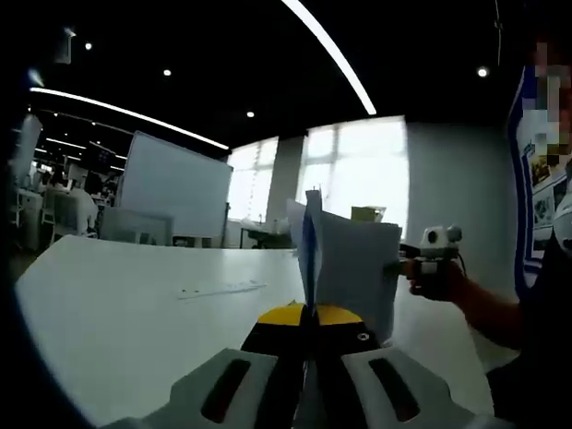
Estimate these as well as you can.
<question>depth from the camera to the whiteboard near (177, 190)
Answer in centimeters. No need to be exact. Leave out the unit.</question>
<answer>116</answer>
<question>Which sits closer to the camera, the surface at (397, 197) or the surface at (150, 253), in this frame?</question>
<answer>surface at (150, 253)</answer>
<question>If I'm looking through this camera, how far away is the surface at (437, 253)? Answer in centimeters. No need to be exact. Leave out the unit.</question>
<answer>30</answer>
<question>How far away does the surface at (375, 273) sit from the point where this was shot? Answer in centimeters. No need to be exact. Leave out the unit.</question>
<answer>27</answer>
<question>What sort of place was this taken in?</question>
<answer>It looks like a large open office or workspace with a dark ceiling and bright windows.</answer>
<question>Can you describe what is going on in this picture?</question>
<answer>A gripper with black and yellow parts is at a folded pale sheet or booklet that stands upright over a white table. On the right, a person in dark clothing reaches an arm in with a device in or on their hand. Behind them is a large room with bright windows, a big board and people sitting in the background on the left.</answer>
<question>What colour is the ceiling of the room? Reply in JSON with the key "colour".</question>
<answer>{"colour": "black"}</answer>
